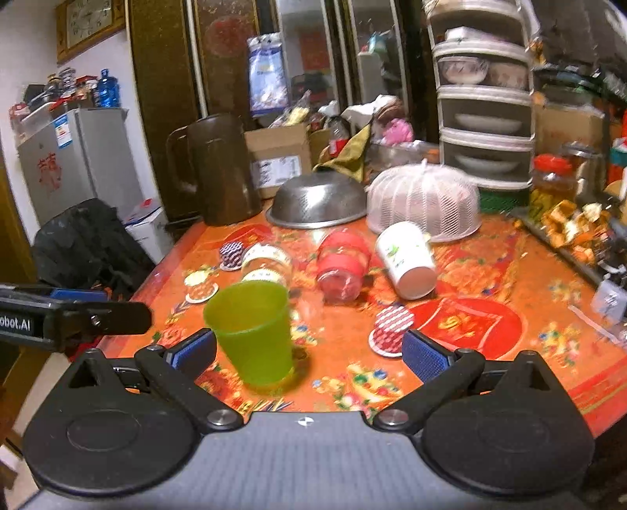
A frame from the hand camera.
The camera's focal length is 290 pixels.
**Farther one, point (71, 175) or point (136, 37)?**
point (71, 175)

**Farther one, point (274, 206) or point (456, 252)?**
point (274, 206)

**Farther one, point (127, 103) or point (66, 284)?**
point (127, 103)

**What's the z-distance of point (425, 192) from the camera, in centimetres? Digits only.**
41.8

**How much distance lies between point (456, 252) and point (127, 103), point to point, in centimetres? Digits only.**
191.9

